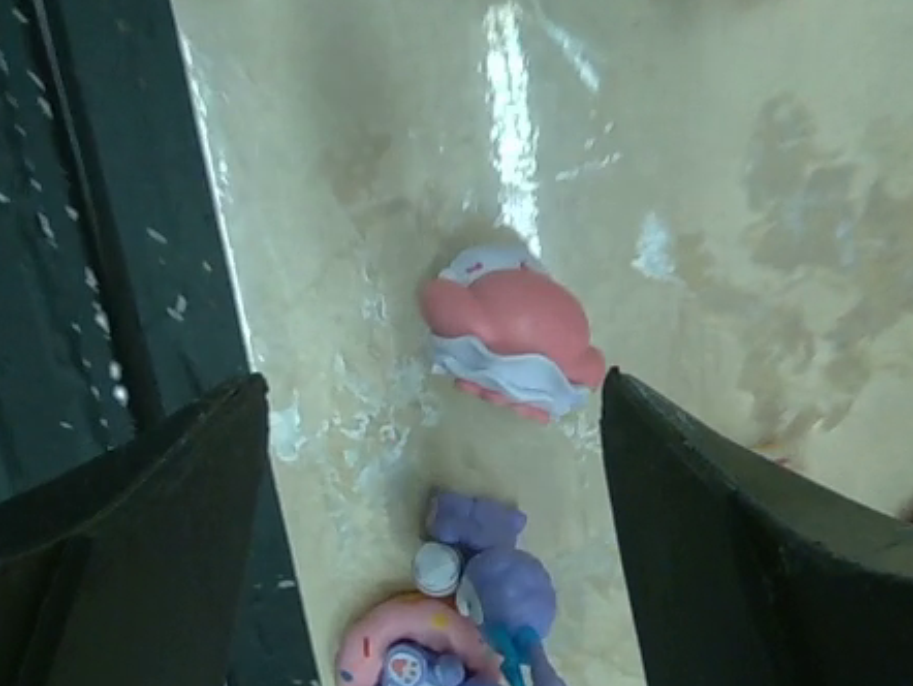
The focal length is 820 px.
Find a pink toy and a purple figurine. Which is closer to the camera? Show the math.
Pink toy: pixel (509, 329), depth ≈ 22.0 cm
Purple figurine: pixel (420, 676), depth ≈ 28.2 cm
Comparison: 22.0 < 28.2
Closer: pink toy
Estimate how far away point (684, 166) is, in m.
0.267
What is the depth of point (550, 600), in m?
0.258
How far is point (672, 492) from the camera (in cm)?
9.9
